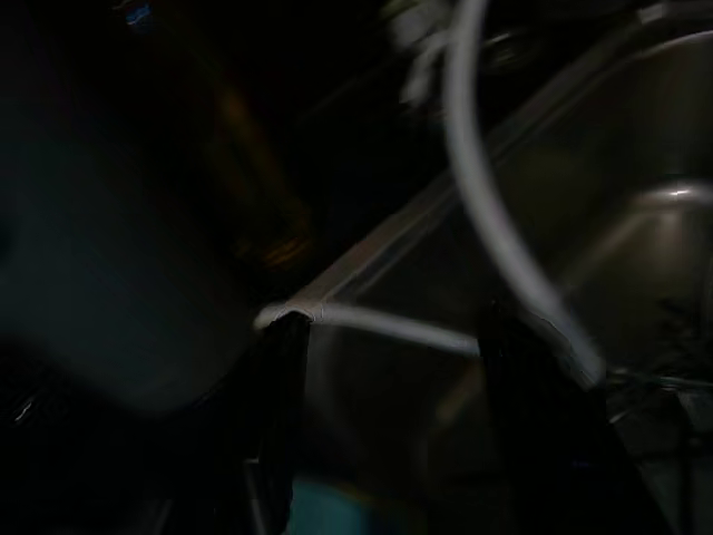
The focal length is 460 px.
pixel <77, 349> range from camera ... 23 centimetres
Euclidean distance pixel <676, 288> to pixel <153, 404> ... 52 centimetres
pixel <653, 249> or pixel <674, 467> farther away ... pixel <653, 249>
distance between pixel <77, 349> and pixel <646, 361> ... 49 centimetres
